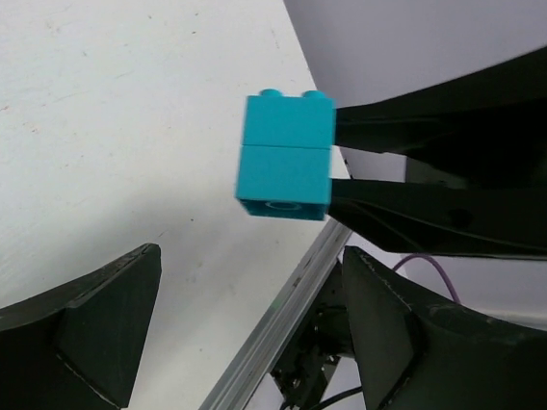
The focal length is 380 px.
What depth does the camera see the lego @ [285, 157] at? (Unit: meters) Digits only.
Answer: 0.133
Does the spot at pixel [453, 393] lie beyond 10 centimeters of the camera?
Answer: no
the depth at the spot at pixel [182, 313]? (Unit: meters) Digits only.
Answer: 0.346
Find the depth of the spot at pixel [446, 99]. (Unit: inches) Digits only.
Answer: 6.0
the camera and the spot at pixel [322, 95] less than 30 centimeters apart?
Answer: yes
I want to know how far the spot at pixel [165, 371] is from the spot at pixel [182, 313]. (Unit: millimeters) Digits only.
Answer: 51
